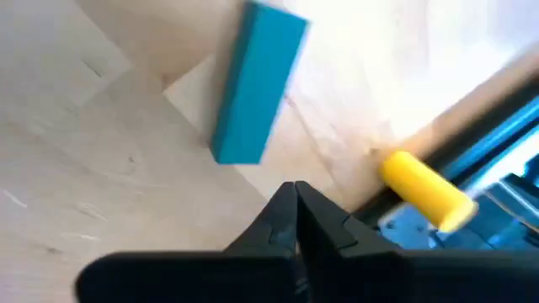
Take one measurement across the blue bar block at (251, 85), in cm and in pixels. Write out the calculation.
Actual span ≈ 2.8 cm
Endpoints: (226, 78), (283, 96)
Span in the image = √((283 - 226)² + (96 - 78)²) = 60 px
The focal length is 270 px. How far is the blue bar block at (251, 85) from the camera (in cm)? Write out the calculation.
Distance from the camera = focal length · actual span / span in the image = 270 · 2.8 / 60 = 12.6 cm
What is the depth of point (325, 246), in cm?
7.1
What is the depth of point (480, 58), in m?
0.198
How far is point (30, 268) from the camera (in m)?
0.141
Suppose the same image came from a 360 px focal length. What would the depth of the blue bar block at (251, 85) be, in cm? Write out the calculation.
Distance from the camera = focal length · actual span / span in the image = 360 · 2.8 / 60 = 16.8 cm
